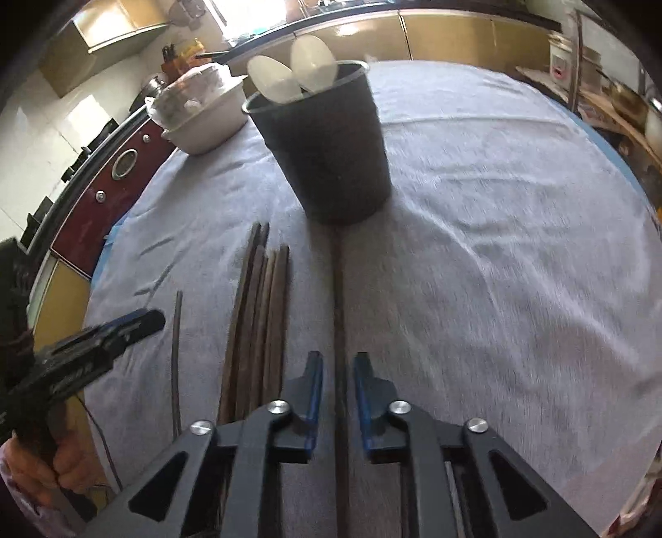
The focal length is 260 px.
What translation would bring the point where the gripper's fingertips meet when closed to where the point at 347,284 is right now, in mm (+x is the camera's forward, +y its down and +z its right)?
(32, -41, 7)

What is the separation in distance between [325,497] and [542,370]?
0.14 metres

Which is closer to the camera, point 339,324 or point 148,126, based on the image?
point 339,324

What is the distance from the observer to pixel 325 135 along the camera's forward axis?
0.12m

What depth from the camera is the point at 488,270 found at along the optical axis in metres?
0.14

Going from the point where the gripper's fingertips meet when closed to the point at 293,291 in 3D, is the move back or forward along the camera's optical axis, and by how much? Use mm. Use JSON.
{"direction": "forward", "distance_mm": 42}

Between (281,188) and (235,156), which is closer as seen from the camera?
(281,188)

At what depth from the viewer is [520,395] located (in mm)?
100

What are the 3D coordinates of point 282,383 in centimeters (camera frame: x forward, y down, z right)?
(14.4, 5.5, -3.2)

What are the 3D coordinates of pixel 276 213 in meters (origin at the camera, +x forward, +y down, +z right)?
(0.215, -0.070, -0.052)

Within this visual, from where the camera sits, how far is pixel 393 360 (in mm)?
132

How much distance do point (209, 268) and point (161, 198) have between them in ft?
0.89

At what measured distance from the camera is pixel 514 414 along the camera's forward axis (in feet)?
0.32

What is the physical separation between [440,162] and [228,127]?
1.204ft

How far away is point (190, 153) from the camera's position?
14.69 inches

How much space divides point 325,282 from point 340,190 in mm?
61

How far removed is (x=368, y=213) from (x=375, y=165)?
0.04m

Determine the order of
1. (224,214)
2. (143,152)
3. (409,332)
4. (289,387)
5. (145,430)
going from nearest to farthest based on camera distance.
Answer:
1. (289,387)
2. (409,332)
3. (145,430)
4. (224,214)
5. (143,152)

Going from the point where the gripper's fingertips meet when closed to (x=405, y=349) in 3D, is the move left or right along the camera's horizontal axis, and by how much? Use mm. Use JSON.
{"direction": "right", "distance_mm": 37}

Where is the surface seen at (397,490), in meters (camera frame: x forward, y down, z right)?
(0.099, 0.102, 0.032)

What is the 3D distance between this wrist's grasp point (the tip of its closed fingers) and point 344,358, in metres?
0.01

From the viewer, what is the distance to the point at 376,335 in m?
0.14

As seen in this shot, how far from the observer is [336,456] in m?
0.12

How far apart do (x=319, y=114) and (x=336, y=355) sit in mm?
132

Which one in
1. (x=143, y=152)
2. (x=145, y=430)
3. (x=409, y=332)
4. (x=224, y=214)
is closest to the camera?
(x=409, y=332)

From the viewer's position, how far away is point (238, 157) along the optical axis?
0.31m
